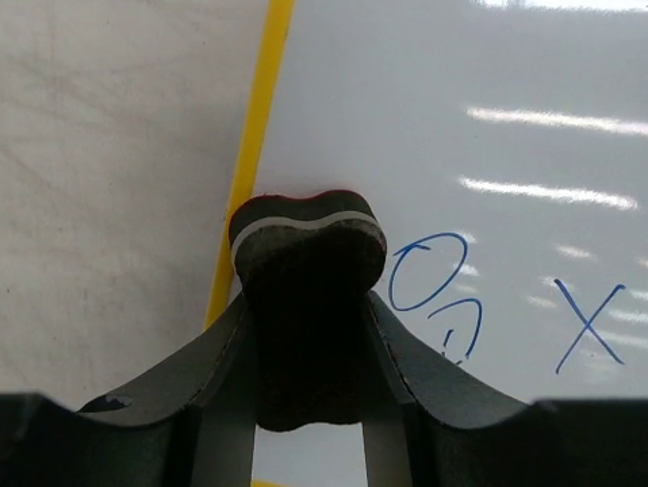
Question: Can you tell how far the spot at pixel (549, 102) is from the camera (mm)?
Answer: It's 134 millimeters away.

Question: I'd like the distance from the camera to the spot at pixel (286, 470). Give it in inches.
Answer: Roughly 7.7 inches.

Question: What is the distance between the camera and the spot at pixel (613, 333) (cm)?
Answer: 16.1 centimeters from the camera.

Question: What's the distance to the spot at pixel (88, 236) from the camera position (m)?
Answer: Around 0.239 meters.

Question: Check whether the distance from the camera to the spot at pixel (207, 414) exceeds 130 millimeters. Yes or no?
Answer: No.

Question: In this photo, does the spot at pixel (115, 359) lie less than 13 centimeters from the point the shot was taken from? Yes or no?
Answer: No.

